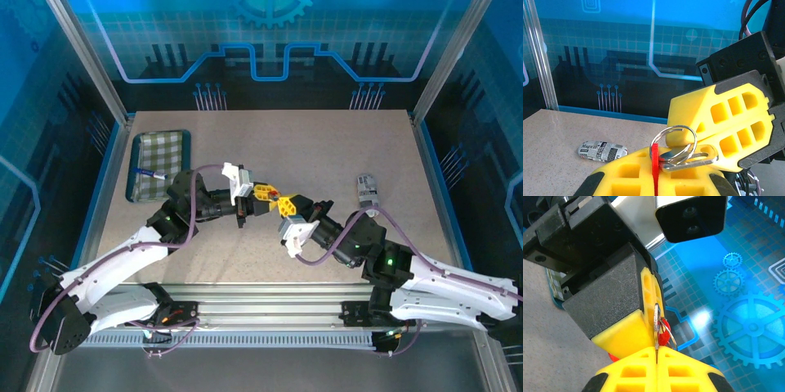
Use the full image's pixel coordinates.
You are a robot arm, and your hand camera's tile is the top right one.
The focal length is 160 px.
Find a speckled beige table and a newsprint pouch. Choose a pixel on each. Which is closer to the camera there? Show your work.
Speckled beige table: at (551, 138), depth ≈ 58.5 cm
Newsprint pouch: at (602, 149), depth ≈ 50.2 cm
Compare the depths: 50.2 < 58.5
Closer: newsprint pouch
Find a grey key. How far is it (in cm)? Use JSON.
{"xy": [697, 160], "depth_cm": 7.1}
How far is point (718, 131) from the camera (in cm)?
8.3
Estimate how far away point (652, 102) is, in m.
0.750
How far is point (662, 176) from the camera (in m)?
0.062
